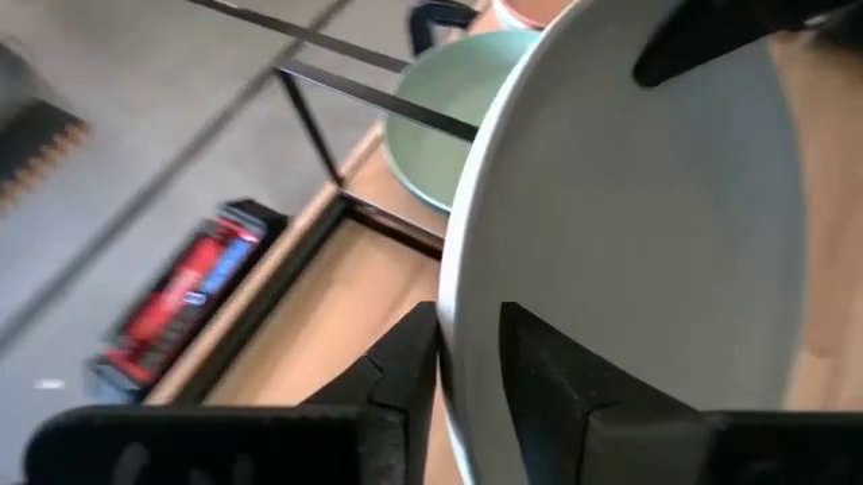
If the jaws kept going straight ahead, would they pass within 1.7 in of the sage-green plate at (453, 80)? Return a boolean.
false

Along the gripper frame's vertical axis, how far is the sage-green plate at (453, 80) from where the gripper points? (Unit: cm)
6 cm up

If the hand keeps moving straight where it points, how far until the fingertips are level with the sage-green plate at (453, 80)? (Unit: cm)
approx. 31 cm

